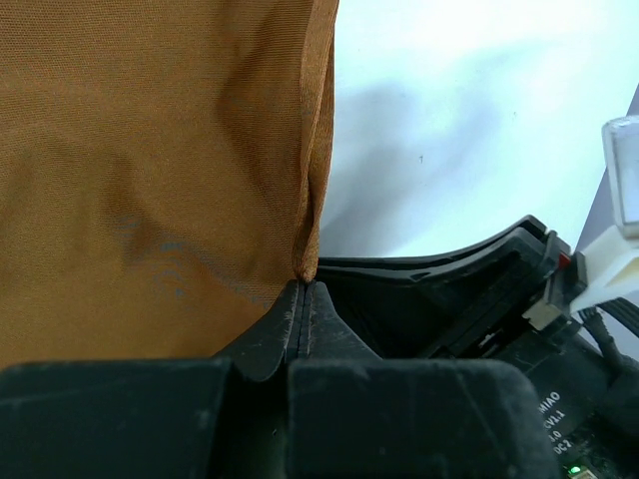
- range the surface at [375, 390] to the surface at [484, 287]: 13 cm
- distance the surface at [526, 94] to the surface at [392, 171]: 13 cm
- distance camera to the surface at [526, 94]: 27 cm
